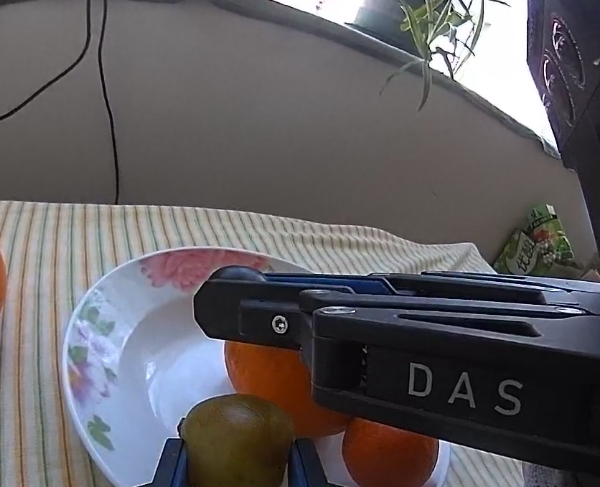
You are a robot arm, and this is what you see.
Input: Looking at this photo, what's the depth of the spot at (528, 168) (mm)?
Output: 758 mm
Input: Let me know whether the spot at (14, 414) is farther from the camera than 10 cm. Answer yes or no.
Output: Yes
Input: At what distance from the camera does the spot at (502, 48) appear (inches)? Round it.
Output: 46 in
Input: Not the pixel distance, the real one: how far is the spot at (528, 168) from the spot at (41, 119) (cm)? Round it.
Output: 78 cm
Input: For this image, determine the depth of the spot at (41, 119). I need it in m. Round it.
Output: 0.41 m
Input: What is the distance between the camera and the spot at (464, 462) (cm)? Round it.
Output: 21 cm
